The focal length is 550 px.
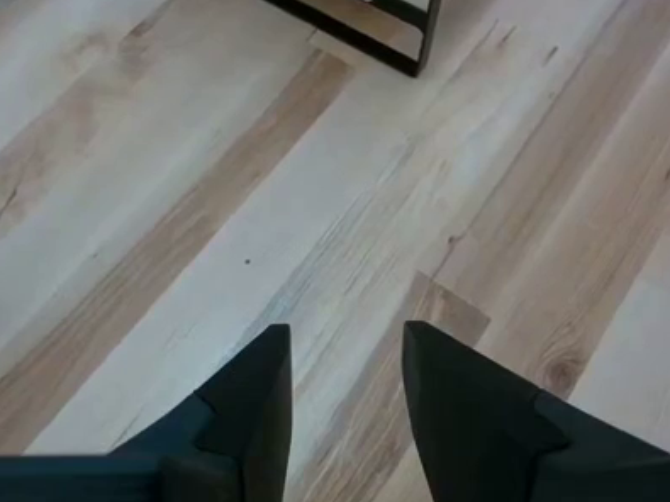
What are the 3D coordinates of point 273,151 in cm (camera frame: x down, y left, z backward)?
(-5.3, 3.3, -29.4)

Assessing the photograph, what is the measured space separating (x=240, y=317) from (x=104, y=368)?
6.6 centimetres

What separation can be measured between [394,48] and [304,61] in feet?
0.17

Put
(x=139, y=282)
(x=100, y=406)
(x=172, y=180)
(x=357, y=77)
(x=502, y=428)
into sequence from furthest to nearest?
(x=357, y=77)
(x=172, y=180)
(x=139, y=282)
(x=100, y=406)
(x=502, y=428)

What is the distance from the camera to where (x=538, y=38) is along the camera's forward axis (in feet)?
1.07

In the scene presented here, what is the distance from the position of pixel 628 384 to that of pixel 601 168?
4.34 inches

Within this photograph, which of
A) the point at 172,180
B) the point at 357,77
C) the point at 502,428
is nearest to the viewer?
the point at 502,428

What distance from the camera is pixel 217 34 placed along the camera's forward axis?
0.33 metres

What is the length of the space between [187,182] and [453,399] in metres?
0.23

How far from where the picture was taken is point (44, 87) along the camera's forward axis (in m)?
0.31

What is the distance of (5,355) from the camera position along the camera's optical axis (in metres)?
0.25

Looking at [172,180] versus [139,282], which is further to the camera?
[172,180]

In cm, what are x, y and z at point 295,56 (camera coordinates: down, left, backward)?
(-11.4, 2.3, -32.0)

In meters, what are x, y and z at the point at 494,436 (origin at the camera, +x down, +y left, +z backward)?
(0.023, -0.019, -0.068)

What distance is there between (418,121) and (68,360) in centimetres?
21.5

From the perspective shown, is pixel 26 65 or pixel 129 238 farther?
pixel 26 65

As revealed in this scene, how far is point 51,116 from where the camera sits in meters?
0.30

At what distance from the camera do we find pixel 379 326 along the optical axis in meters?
0.26

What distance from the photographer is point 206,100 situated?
0.31 meters

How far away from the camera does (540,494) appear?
0.06 m

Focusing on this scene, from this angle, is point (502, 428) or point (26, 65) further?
point (26, 65)

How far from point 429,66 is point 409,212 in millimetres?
95

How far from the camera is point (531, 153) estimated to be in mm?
296
